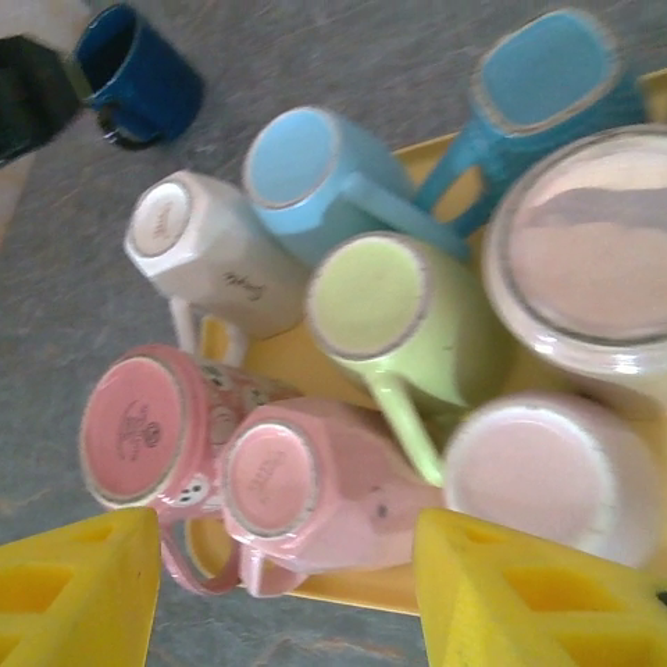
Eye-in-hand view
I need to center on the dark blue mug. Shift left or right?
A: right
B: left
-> B
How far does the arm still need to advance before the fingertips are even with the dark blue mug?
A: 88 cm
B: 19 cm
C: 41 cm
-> C
